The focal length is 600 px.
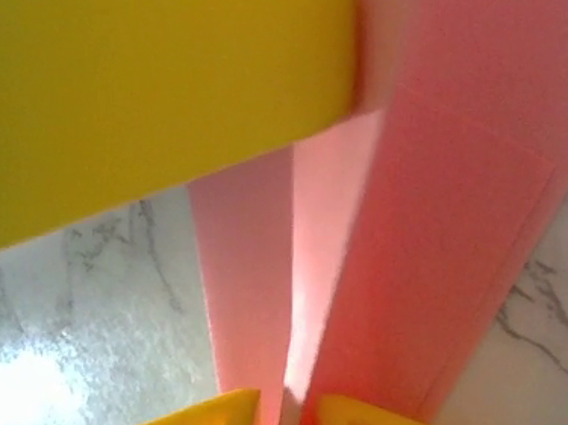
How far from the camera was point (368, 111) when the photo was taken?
8.6 cm

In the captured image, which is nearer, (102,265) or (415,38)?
(415,38)

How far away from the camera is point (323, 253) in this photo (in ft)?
0.306

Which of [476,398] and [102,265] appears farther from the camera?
[102,265]

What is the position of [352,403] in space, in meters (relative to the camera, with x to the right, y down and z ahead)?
(0.010, 0.027, 0.085)

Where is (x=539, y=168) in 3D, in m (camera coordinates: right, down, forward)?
(0.032, -0.005, 0.074)

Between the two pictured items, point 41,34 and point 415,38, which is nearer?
point 41,34

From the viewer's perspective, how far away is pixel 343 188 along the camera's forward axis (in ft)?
0.294

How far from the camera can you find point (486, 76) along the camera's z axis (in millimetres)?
75

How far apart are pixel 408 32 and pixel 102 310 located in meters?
0.098

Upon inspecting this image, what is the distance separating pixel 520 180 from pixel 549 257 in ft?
0.034

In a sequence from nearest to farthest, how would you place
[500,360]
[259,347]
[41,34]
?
[41,34]
[500,360]
[259,347]

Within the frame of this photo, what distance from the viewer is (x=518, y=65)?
2.88 inches

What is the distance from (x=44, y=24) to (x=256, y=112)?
0.059ft

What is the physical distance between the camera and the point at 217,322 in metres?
0.115

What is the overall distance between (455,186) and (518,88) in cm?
1.5

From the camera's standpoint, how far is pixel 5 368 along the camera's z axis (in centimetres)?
17.4

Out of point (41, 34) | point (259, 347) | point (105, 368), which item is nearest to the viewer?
point (41, 34)

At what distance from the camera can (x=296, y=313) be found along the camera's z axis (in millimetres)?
99

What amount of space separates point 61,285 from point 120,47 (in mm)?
126

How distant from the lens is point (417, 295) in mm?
83

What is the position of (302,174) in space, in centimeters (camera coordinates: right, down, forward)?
(0.3, -0.6, 9.7)
